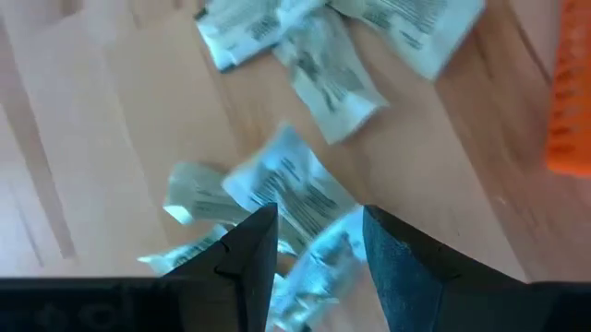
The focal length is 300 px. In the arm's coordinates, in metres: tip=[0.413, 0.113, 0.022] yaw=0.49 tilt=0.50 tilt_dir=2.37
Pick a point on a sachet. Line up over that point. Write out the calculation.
Sachet: at (322, 267)
Going straight down, the gripper lands at: (327, 219)
Error right in the image ≈ -0.002 m
Error up in the image ≈ -0.018 m
Image right, in the arm's axes = (cos(yaw), sin(yaw)) = (cos(0.49), sin(0.49)) = (0.882, 0.471)
Image up, in the arm's axes = (-sin(yaw), cos(yaw)) = (-0.471, 0.882)
Move = error right × image right + error up × image up = -0.002 × (0.882, 0.471) + (-0.018) × (-0.471, 0.882) = (0.007, -0.017) m
New position = tip + move = (0.413, 0.113) + (0.007, -0.017) = (0.420, 0.096) m
Distance to move = √(0.007² + (-0.017)²) = 0.018 m
Lined up before moving (within 0.02 m)? 0.018 < 0.02, so yes
